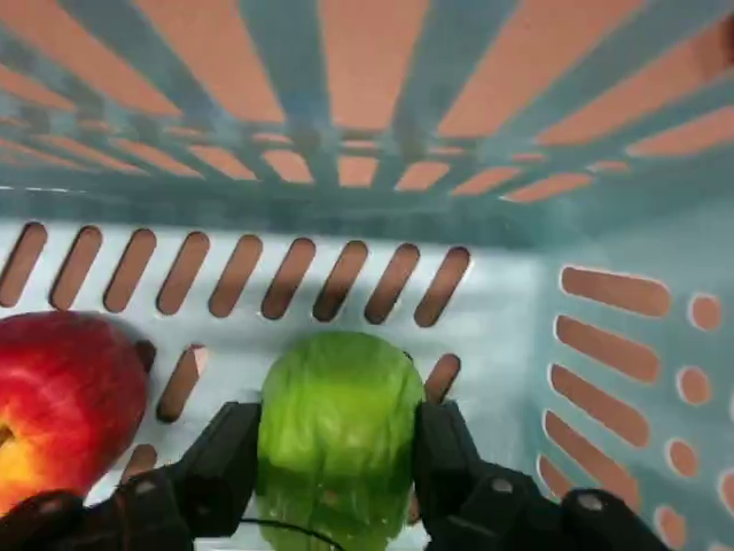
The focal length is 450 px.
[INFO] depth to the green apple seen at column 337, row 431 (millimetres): 122
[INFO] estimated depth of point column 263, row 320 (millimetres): 187
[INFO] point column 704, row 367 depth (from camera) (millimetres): 108
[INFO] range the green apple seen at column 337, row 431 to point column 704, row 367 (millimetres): 94
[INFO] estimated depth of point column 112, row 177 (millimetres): 161
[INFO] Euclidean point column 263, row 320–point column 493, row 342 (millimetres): 99
